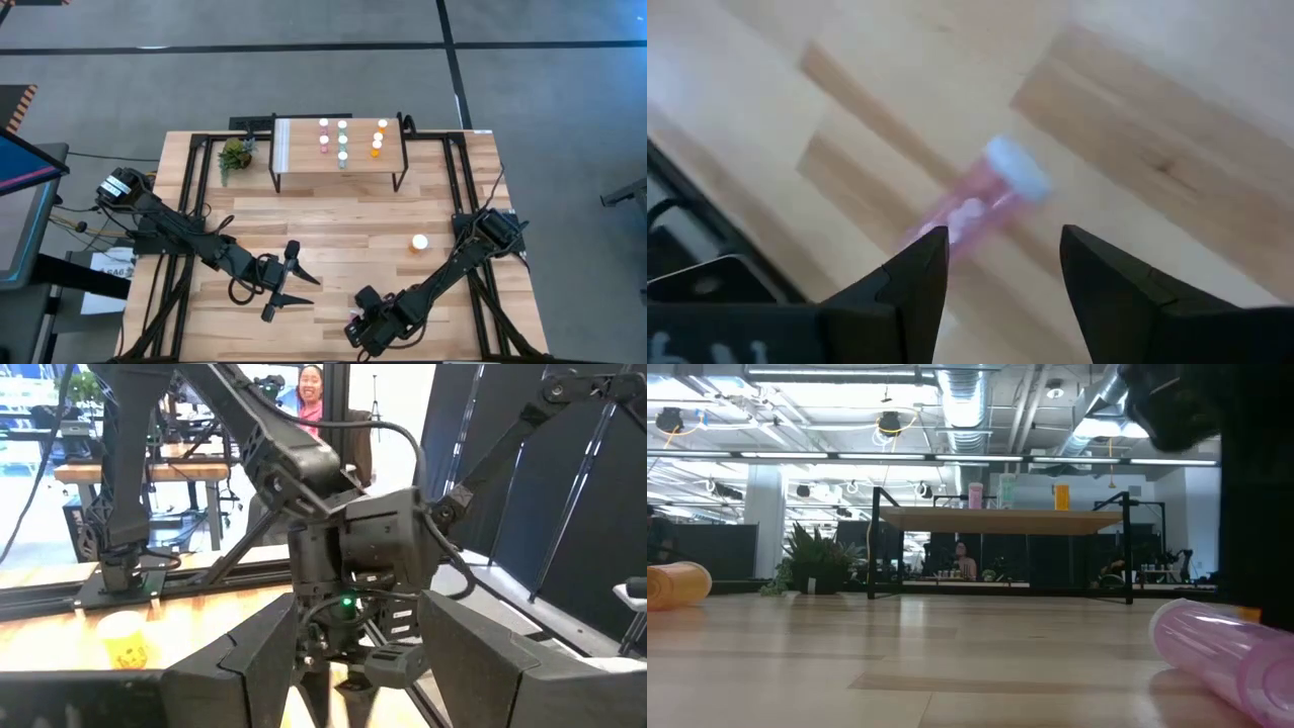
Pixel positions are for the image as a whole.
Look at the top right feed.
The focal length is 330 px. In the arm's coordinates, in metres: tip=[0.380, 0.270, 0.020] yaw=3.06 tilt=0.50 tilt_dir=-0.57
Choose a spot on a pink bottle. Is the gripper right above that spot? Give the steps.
Pink bottle: pixel (986, 197)
Spot straight below the gripper: (1027, 223)
Offset right in the picture ≈ -0.017 m
Offset up in the picture ≈ 0.009 m
Picture right, in the arm's axes = (cos(yaw), sin(yaw)) = (cos(3.06), sin(3.06)) = (-0.997, 0.082)
Picture up, in the arm's axes = (-sin(yaw), cos(yaw)) = (-0.082, -0.997)
Move = offset right × picture right + offset up × picture up = -0.017 × (-0.997, 0.082) + 0.009 × (-0.082, -0.997) = (0.016, -0.010) m
Goal = tip + move = (0.380, 0.270) + (0.016, -0.010) = (0.396, 0.260) m
Length of the move = √(0.016² + (-0.010)²) = 0.019 m
Lined up (within 0.02 m)? 0.019 < 0.02, so yes
